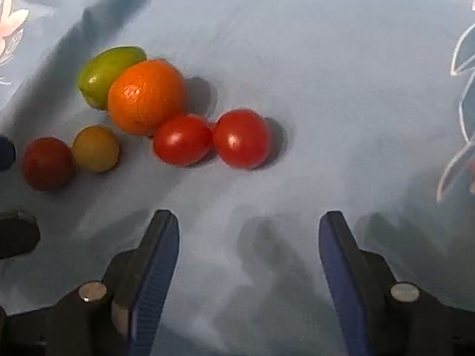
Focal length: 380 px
Someone faces the lens and wants the bright red tomato seen at (46, 164). Starting from the small orange fruit seen at (147, 95), which way should they reach, their left or right? -> right
If the bright red tomato seen at (46, 164) started tipping sideways toward the small orange fruit seen at (147, 95), which side of the bright red tomato seen at (46, 164), left or right as the camera sees it, would need a brace? -> right
In top-left-origin pixel coordinates, is the y of the small orange fruit seen at (147, 95) minus the y of the bright red tomato seen at (46, 164) negative or positive? -> negative
If a scanner read this picture from top to bottom, which of the small orange fruit seen at (147, 95) or the bright red tomato seen at (46, 164) would get scanned last? -> the bright red tomato
